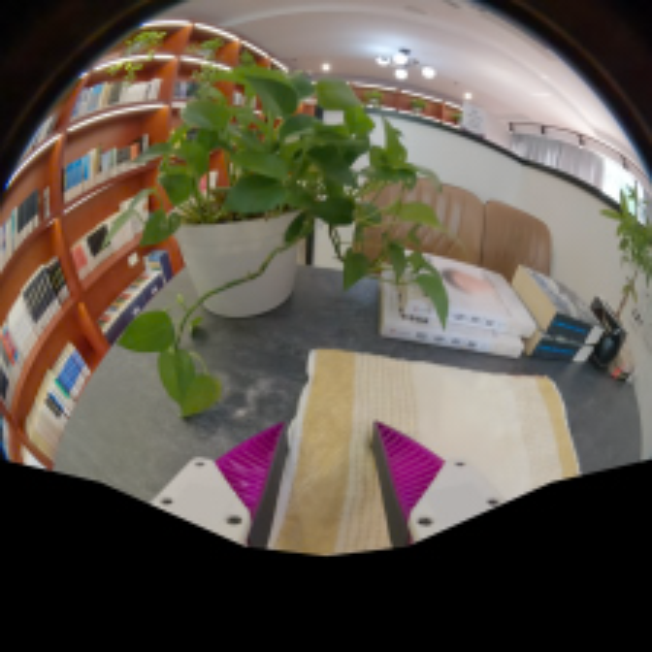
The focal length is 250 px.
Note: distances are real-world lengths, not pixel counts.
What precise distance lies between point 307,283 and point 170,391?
0.252 m

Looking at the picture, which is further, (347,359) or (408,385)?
(347,359)

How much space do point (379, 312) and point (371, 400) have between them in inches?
5.93

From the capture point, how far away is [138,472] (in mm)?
147

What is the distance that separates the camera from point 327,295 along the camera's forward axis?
0.361 metres

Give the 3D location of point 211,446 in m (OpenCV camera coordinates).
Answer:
(-0.099, 0.105, 0.185)

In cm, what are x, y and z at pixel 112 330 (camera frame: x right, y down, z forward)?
(-128.8, 3.1, 111.0)

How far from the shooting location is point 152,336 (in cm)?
18.3

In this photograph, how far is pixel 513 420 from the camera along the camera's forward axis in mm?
198

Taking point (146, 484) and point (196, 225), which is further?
point (196, 225)

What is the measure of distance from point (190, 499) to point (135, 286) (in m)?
1.842

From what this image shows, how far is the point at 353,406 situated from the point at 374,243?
62.3cm

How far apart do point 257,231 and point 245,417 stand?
174mm

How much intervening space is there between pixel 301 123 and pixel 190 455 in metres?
0.272

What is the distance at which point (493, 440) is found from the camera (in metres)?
0.184

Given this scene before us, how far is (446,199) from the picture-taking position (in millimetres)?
651

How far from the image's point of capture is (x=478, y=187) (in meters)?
1.023

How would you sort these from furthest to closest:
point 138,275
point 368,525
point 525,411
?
point 138,275, point 525,411, point 368,525

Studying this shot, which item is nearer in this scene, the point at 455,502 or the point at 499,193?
the point at 455,502

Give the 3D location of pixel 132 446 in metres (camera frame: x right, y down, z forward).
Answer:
(-0.185, 0.116, 0.164)

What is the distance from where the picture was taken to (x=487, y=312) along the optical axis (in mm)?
280

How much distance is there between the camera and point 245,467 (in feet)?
0.326

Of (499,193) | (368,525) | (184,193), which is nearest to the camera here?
(368,525)
